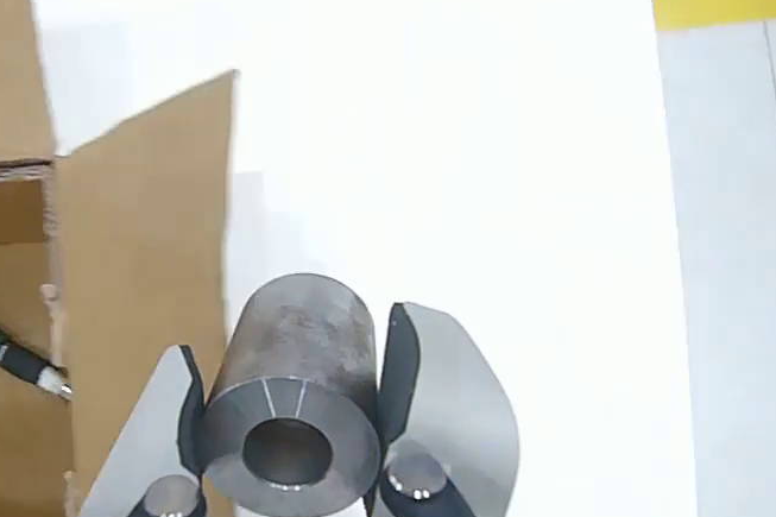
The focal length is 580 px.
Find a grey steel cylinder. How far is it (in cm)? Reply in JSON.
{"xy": [288, 423], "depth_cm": 11.7}
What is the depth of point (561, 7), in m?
0.39
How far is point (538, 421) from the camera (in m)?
0.39
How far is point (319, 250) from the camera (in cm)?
40.5
